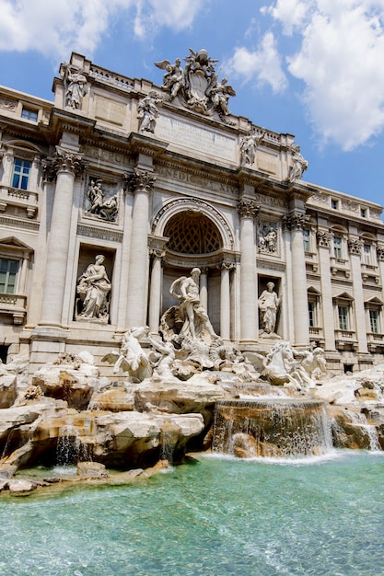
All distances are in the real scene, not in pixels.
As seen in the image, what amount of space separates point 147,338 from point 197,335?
3.02 metres

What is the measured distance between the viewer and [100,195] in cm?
1700

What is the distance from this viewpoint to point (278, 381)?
15328 mm

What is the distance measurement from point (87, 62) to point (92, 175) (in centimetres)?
535

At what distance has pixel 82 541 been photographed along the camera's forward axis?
498 cm

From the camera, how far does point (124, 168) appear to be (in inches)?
696

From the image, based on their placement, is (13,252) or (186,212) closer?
(13,252)

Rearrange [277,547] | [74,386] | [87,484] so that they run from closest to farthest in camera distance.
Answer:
[277,547]
[87,484]
[74,386]

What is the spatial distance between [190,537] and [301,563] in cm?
140

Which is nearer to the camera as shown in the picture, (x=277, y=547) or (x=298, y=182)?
(x=277, y=547)

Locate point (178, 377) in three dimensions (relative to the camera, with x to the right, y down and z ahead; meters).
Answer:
(-0.45, 2.95, 13.30)

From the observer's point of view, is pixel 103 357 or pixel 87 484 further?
pixel 103 357

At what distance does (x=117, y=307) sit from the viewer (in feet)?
53.2

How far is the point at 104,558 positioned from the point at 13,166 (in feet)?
50.4

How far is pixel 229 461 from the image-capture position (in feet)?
30.7

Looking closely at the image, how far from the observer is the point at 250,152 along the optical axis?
2048cm

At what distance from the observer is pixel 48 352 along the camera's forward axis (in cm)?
1403

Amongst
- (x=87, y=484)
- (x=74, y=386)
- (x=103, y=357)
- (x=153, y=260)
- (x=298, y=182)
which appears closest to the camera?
(x=87, y=484)

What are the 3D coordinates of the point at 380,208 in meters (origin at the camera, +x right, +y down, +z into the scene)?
(12.50, -5.27, 26.75)

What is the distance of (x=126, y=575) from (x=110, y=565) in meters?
0.31

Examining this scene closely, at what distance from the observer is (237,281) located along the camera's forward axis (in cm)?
1922

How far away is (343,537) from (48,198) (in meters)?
15.3

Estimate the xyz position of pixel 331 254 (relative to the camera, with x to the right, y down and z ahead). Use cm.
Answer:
(825, -198, 2381)
